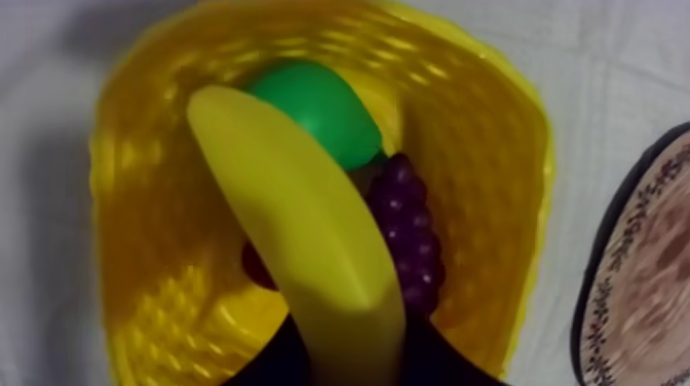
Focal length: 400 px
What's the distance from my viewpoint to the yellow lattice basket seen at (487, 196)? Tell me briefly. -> Close to 19 cm.
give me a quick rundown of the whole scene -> A yellow basket sits on a white surface with a banana, purple grapes, a smooth green item and a partly hidden red item in or over it. The dark gripper fingers are at the bottom edge, on either side of the banana. A patterned item with a dark rim is partly visible on the right.
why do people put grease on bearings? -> It cuts friction and wear between the moving parts.
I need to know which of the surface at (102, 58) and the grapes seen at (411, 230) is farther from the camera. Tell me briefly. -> My answer is the surface at (102, 58).
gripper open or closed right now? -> Closed around the banana
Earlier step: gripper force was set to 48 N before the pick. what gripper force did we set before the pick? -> 48 N
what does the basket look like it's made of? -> Plastic
